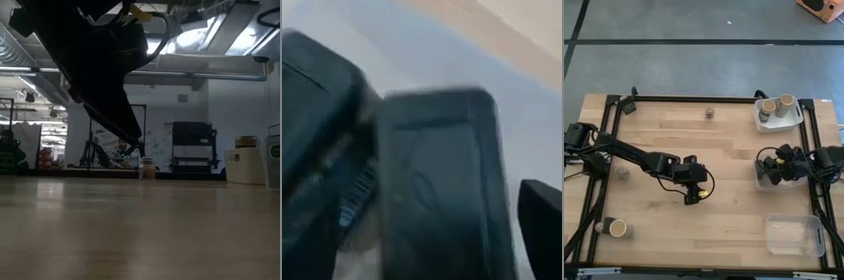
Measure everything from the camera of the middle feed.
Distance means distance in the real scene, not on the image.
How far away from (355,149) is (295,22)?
0.128m

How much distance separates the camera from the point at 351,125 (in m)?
0.118

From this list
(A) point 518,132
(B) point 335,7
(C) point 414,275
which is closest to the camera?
(C) point 414,275

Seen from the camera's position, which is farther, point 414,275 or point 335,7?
point 335,7

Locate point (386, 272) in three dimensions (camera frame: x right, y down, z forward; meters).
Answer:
(-0.008, 0.030, 0.097)

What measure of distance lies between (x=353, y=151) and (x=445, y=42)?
10.6 centimetres

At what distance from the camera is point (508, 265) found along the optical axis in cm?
9.7

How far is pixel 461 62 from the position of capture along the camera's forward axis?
0.662ft

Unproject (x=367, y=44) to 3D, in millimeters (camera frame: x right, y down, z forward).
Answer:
(-28, -48, 210)

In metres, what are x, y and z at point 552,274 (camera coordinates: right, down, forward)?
(0.026, 0.027, 0.087)

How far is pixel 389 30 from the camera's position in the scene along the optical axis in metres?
0.210

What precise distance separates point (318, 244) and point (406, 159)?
1.54 inches

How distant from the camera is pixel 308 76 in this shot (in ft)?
0.376

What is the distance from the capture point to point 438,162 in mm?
104

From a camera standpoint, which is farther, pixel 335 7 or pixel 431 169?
pixel 335 7

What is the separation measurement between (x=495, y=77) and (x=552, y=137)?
37 millimetres

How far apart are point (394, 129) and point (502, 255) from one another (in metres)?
0.040

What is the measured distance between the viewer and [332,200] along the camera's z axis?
9.0cm

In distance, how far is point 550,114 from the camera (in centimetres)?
19.1

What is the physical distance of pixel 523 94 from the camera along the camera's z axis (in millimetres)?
194

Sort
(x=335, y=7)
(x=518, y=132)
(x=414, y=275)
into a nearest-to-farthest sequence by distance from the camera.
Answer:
(x=414, y=275), (x=518, y=132), (x=335, y=7)

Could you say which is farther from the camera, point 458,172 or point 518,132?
point 518,132
